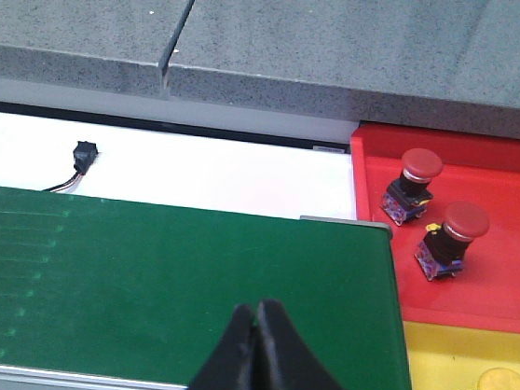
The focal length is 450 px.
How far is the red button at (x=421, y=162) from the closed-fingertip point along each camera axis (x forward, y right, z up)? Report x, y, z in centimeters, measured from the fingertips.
31.4, 15.3, 8.0
